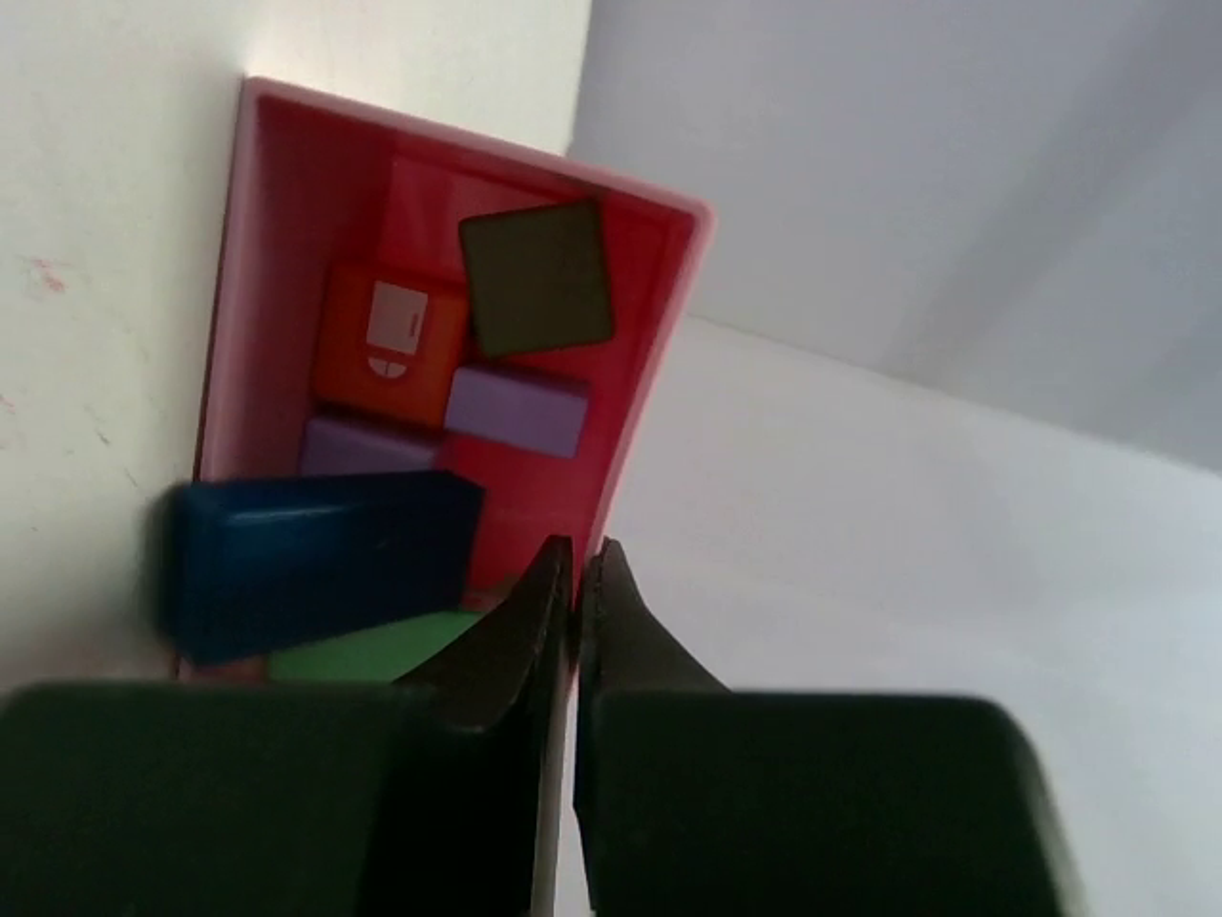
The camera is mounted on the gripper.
Input: Hey, how wide's the blue block seen at x=291, y=562?
Output: 0.029 metres.
Input: narrower than 0.011 metres, the dark block seen at x=537, y=262?
Output: No.
Input: How far into the scene is the lilac cube seen at x=531, y=411, counting from the camera?
Output: 0.148 metres.
Input: How far off is the blue block seen at x=291, y=562 from whoever took this picture?
Output: 0.125 metres.
Input: Which object is bigger overall: the lilac cube seen at x=531, y=411 or the blue block seen at x=291, y=562?
Output: The blue block.
Input: At what distance from the camera does the green block seen at x=379, y=654 appear?
Output: 0.149 metres.
